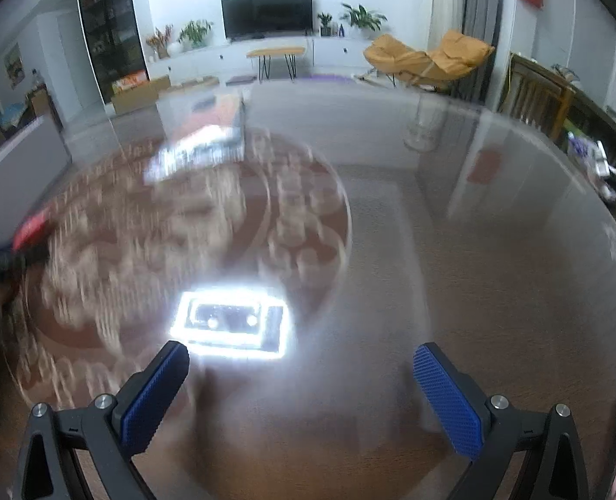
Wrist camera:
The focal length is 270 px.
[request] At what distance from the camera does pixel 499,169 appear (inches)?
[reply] 10.4 in
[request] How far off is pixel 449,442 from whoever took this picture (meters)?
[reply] 0.099 m
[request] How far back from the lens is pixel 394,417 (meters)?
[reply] 0.111 m
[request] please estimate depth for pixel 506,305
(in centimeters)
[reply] 14.9 cm
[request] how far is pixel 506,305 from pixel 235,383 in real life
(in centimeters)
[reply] 18.4 cm
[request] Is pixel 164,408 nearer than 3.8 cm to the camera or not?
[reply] no
